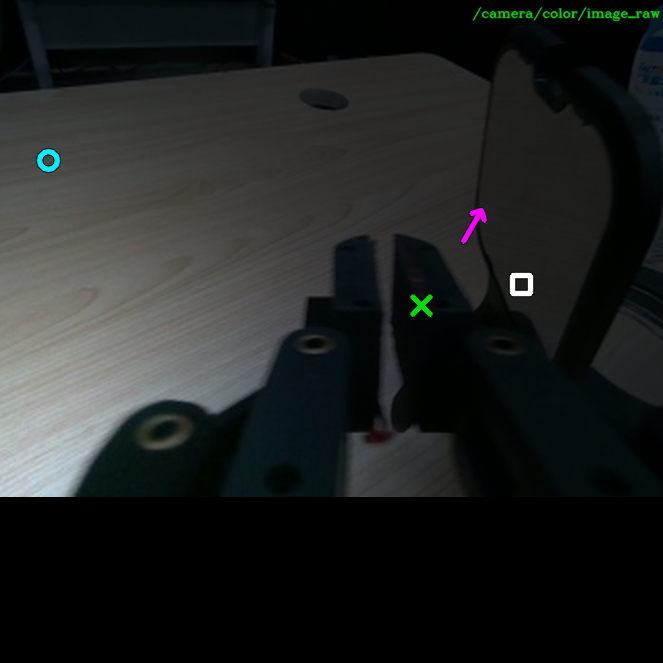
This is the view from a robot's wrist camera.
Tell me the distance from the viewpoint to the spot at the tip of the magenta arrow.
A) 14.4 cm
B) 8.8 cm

A)

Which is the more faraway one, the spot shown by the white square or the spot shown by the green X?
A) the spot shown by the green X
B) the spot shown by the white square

B)

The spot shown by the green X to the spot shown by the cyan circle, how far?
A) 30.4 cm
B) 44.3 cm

A)

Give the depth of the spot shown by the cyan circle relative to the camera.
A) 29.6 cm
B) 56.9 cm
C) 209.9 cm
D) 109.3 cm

A)

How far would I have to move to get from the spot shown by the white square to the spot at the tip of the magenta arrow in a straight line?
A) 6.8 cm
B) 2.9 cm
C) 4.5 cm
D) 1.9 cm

C)

